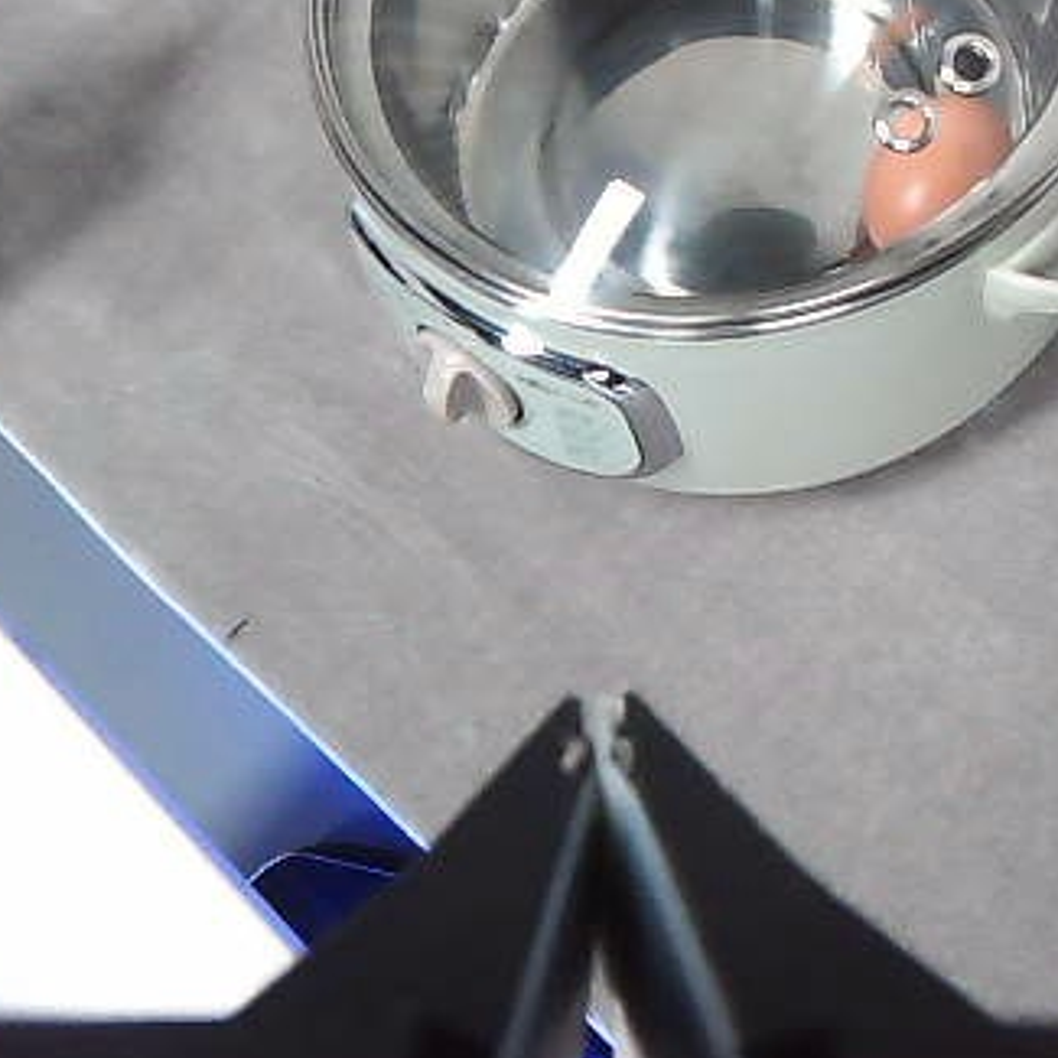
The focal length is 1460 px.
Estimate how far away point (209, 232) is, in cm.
57.6
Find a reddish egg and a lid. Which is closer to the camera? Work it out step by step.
Reddish egg: at (913, 187), depth ≈ 43.5 cm
Lid: at (659, 17), depth ≈ 53.5 cm
Depths: 43.5 < 53.5
Closer: reddish egg
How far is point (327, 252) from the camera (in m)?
0.565
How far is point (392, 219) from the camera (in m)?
0.410
